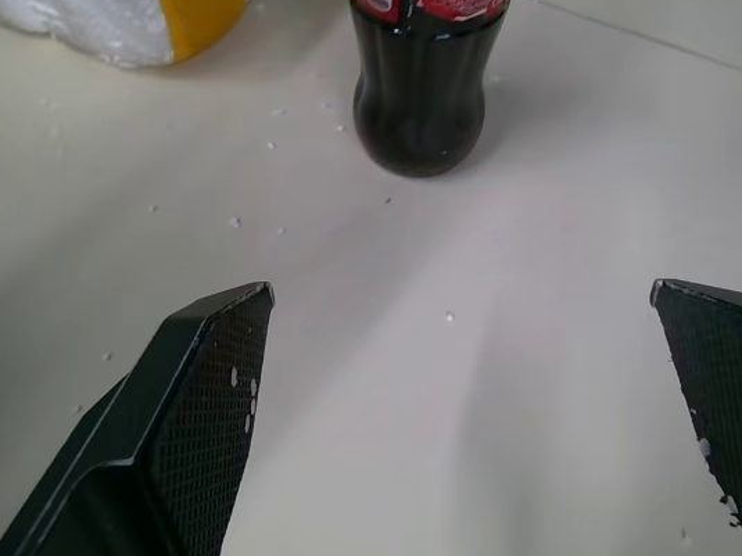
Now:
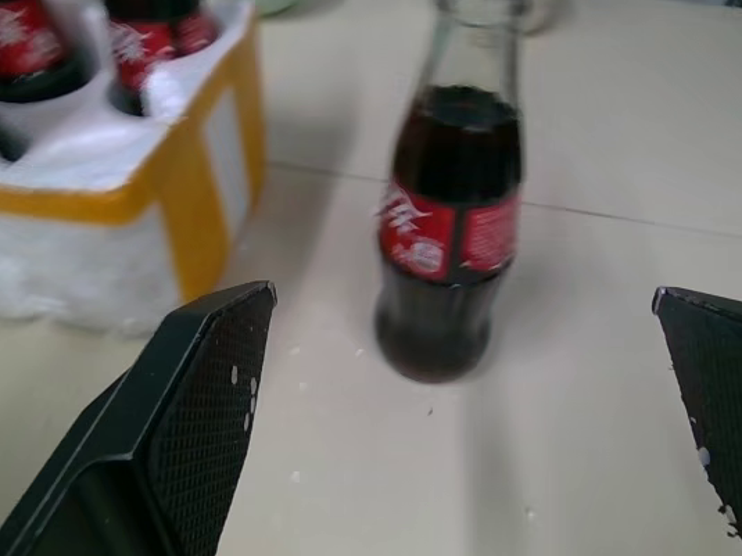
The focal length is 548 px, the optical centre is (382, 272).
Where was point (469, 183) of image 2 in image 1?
out of view
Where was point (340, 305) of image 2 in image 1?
[337, 83]
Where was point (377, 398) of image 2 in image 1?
[340, 176]
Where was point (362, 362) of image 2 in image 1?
[338, 140]
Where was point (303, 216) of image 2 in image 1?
out of view
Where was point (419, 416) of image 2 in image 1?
[374, 201]
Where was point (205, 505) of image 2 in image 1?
on the gripper
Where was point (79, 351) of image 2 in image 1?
[83, 76]
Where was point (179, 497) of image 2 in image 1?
on the gripper
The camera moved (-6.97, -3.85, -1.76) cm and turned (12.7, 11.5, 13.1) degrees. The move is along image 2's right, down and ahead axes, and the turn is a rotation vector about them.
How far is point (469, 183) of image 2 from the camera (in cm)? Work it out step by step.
Same point in image 1: out of view, so can't triangulate
Depth by eye ≈ 19.0 cm
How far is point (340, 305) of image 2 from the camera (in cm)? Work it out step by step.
Same point in image 1: (337, 83)
Lens distortion: small
With the camera's turn undone = (337, 83) rotated by (-12.7, -11.5, -13.1) degrees = (200, 233)
Shift in x = 200 - 340 = -140 px
Pixels from centre = 200 - 382 = -182 px
Depth = (focal length · move right - pixels from centre · move ahead) / shift = (548 · (-6.97) - (-182) · (-1.76)) / (-140) = (-3819.56 - 320.32) / (-140) = -4139.88 / (-140) = 29.6 cm
